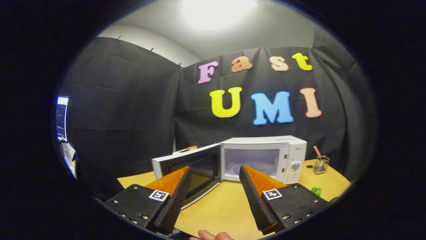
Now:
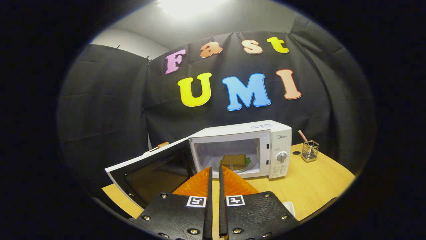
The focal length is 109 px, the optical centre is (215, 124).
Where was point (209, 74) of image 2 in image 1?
[240, 88]
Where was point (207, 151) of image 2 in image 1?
[231, 158]
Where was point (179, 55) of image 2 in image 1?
[212, 66]
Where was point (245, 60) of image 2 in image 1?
[272, 77]
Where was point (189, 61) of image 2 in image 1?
[221, 73]
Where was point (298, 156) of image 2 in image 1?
[310, 169]
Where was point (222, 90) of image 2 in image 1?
[250, 105]
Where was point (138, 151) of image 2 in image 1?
[163, 150]
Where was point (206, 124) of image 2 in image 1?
[232, 134]
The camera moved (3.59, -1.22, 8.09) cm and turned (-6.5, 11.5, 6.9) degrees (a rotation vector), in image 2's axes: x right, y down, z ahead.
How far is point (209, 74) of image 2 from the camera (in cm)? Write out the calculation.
Same point in image 1: (240, 88)
Lens distortion: too large to triangulate
Depth: about 83.2 cm
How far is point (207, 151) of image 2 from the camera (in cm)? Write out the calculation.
Same point in image 1: (231, 158)
Lens distortion: too large to triangulate
Depth: about 63.3 cm
